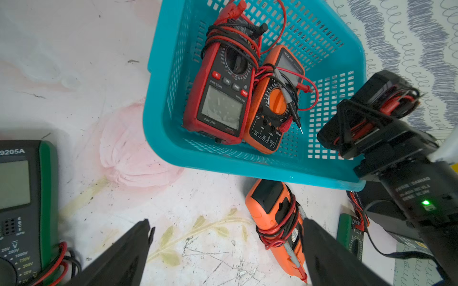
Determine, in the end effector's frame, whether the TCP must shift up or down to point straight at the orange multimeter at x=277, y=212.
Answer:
Down
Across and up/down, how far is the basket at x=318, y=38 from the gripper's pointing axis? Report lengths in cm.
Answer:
Right: 16.9 cm / up: 11.0 cm
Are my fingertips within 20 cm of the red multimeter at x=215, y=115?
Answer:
Yes
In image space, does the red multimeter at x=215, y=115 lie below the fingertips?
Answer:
No
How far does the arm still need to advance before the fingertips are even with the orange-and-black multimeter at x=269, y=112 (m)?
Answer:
0.179 m
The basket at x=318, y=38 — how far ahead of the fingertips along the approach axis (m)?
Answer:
0.276 m
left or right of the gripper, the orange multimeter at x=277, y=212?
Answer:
Right
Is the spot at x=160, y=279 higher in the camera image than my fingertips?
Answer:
No
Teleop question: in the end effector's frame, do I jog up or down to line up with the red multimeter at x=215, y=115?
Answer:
Up
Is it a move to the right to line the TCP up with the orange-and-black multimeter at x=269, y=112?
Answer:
Yes
